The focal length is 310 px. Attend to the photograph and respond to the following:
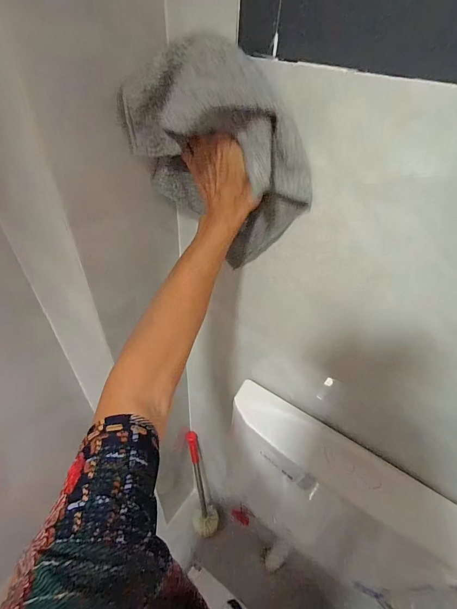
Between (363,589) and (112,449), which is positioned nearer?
(112,449)

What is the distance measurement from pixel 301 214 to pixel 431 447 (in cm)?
34.3

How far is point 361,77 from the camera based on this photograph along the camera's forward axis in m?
0.23

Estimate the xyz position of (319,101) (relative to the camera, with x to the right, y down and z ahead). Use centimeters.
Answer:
(7.4, -16.6, 25.7)

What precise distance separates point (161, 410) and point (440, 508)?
16.05 inches

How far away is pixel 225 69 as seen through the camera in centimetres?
24.2

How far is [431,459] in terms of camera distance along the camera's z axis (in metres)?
0.41

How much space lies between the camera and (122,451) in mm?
230

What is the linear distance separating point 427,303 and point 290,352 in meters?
0.20

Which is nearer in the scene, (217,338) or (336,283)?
(336,283)

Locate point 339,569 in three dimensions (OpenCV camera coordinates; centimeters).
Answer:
(31.4, 74.7, 88.9)

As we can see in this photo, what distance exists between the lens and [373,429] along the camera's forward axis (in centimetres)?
45.1

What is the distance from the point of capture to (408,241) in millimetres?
280

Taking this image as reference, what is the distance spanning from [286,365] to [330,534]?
0.75 meters

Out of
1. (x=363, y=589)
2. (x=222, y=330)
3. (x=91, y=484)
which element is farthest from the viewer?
(x=363, y=589)

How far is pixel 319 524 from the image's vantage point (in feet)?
3.05

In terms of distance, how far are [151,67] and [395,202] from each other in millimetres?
247

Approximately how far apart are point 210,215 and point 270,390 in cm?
32.9

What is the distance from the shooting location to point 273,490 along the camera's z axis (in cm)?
97.4

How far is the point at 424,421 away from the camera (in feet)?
1.28

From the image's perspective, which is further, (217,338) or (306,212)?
(217,338)

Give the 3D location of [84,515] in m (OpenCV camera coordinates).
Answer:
(-0.090, 0.131, 0.196)

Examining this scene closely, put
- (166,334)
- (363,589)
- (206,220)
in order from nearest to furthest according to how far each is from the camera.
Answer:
1. (166,334)
2. (206,220)
3. (363,589)
